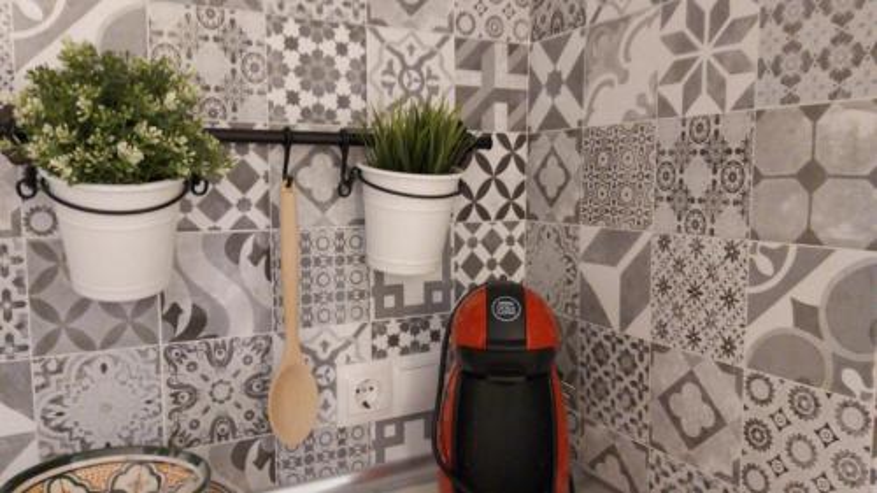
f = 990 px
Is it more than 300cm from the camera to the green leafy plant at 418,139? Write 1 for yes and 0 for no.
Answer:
0
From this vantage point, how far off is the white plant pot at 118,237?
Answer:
103.9cm
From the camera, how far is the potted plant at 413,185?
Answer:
118.3cm
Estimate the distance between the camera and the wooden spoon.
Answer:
122.8cm
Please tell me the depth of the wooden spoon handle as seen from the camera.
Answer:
118.8cm
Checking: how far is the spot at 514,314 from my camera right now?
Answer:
116.3cm
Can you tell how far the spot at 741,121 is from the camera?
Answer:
109.8cm
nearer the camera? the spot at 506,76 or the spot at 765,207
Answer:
the spot at 765,207
